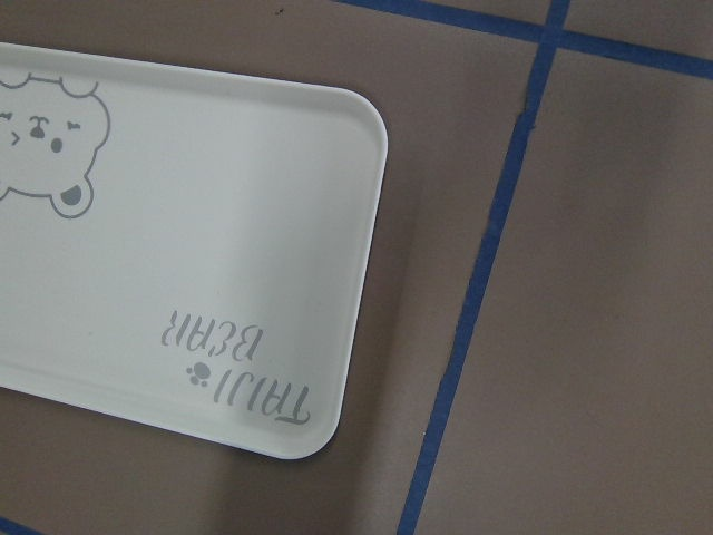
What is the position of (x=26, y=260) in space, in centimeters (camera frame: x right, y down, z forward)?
(-22.2, -0.4, 34.5)

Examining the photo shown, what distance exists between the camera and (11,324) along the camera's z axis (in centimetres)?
34.8

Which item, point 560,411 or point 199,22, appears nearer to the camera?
point 560,411

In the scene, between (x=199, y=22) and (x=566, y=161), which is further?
(x=199, y=22)

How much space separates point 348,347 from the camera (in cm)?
31.1

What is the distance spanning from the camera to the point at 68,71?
33.4cm

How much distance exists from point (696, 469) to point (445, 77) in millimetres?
265

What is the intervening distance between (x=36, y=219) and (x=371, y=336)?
236mm

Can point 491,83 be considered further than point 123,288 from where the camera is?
No

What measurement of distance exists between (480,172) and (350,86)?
93 millimetres

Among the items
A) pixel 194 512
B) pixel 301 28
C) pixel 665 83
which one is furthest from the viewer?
pixel 194 512

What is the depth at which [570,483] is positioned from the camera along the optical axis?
298 millimetres

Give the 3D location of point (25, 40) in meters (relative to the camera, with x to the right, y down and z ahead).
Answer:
(-0.221, -0.150, 0.340)

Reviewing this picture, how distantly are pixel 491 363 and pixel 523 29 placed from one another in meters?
0.193

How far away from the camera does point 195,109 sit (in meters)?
0.322

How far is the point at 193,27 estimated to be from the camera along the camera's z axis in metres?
0.322

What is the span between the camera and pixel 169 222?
0.328 m

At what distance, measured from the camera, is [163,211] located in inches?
12.93

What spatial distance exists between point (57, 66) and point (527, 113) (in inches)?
11.74

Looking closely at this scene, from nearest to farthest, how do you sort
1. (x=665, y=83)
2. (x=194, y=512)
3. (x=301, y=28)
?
(x=665, y=83) < (x=301, y=28) < (x=194, y=512)

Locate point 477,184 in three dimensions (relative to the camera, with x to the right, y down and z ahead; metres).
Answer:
(0.069, -0.047, 0.299)

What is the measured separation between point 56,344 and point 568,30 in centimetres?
37.4

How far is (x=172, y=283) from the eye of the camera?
330 millimetres
